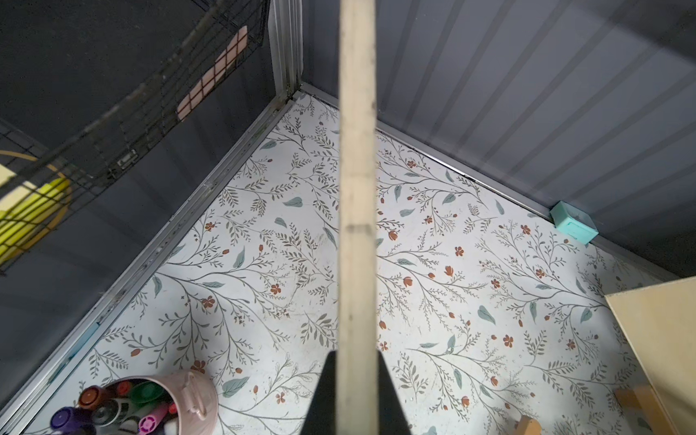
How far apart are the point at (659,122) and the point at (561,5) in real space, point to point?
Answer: About 0.201 m.
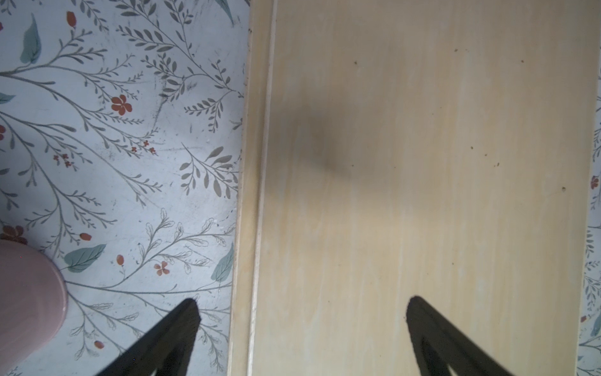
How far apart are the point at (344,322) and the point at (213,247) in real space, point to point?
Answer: About 0.120 m.
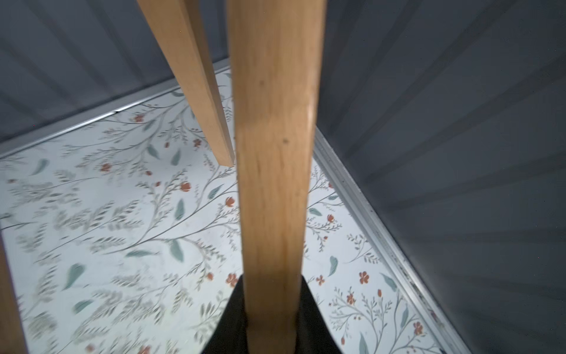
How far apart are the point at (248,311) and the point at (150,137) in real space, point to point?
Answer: About 0.349 m.
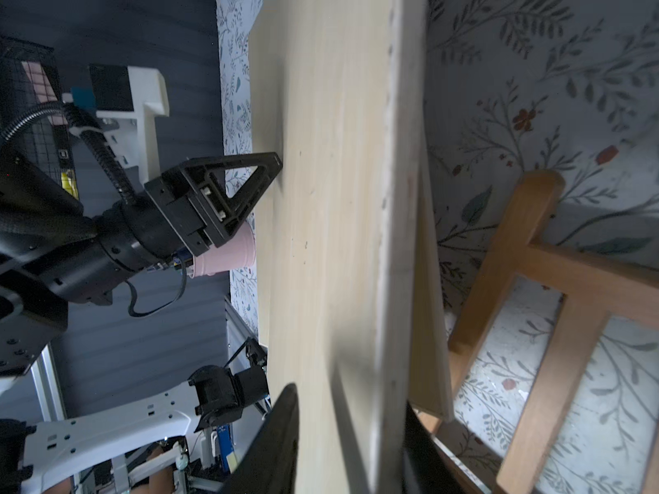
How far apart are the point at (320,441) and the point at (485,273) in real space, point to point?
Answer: About 0.132 m.
